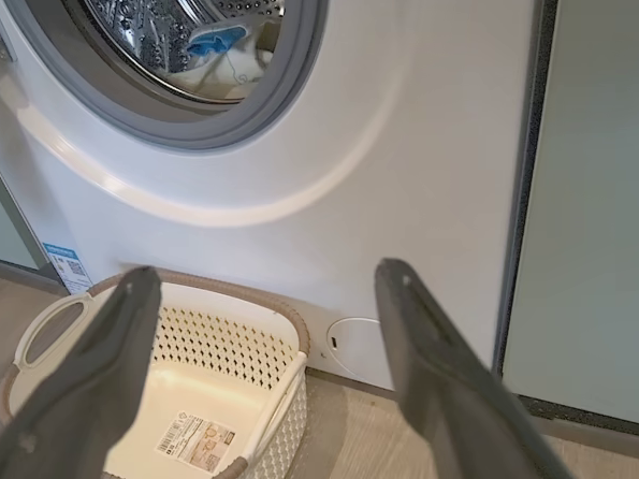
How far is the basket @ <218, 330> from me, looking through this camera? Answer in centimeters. 60.3 cm
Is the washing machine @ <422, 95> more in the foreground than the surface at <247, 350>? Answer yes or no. Yes
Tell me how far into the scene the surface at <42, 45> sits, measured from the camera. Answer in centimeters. 46.3 cm
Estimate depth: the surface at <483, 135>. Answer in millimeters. 346 mm
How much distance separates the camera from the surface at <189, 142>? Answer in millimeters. 475 mm
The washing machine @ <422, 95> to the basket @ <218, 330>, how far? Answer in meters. 0.375 m
